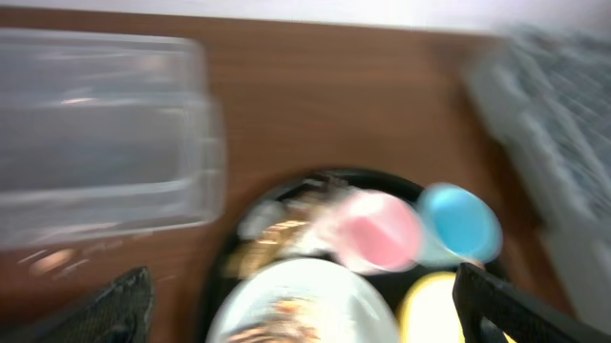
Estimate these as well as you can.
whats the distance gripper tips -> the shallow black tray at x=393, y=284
29.6 cm
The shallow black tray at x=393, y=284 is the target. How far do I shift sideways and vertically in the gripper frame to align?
right: 10.1 cm, then down: 20.1 cm
